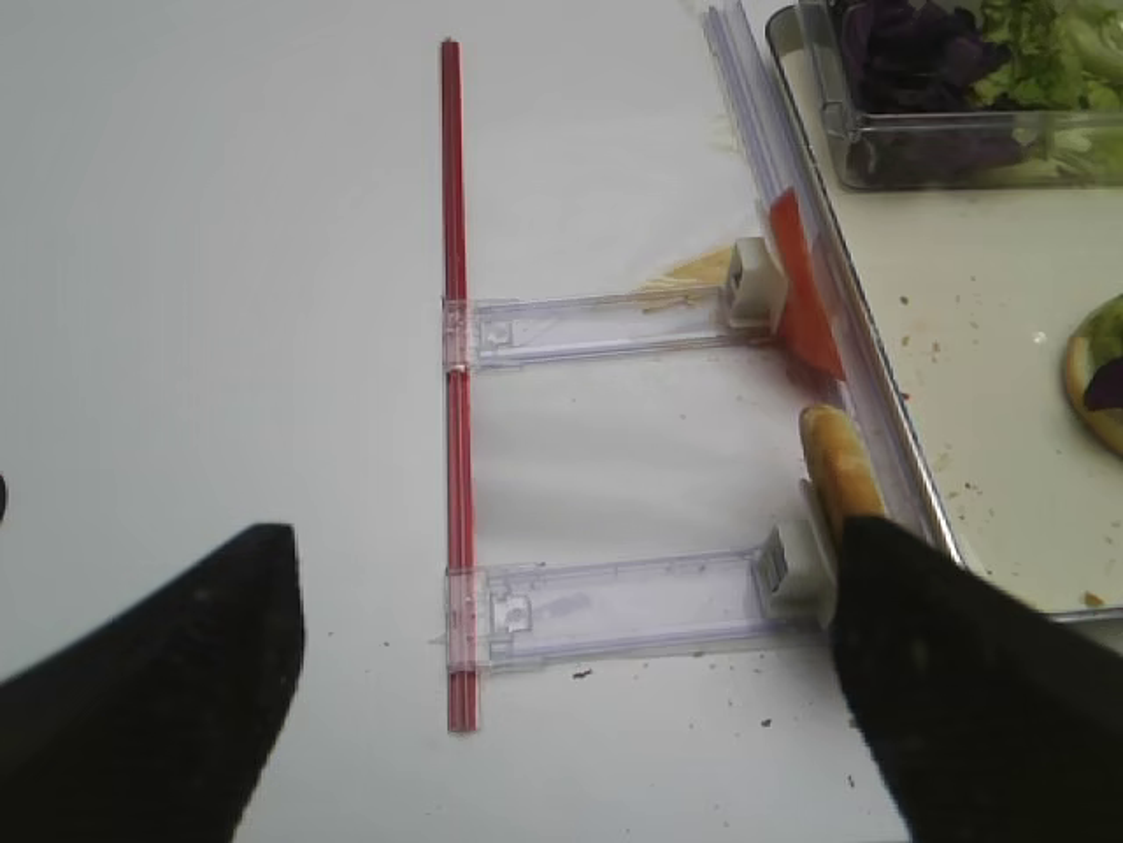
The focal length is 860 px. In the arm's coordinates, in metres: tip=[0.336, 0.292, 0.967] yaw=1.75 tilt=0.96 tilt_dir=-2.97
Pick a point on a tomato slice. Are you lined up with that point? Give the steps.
Tomato slice: at (804, 299)
Spot straight below the gripper: (559, 805)
Error right in the image ≈ 0.104 m
Error up in the image ≈ 0.186 m
Image right, in the arm's axes = (cos(yaw), sin(yaw)) = (cos(1.75), sin(1.75)) = (-0.178, 0.984)
Image up, in the arm's axes = (-sin(yaw), cos(yaw)) = (-0.984, -0.178)
Move = error right × image right + error up × image up = 0.104 × (-0.178, 0.984) + 0.186 × (-0.984, -0.178) = (-0.202, 0.069) m
Goal = tip + move = (0.336, 0.292) + (-0.202, 0.069) = (0.134, 0.361) m
Distance to move = √((-0.202)² + 0.069²) = 0.213 m
Lined up (within 0.02 m)? 0.213 ≥ 0.02, so no
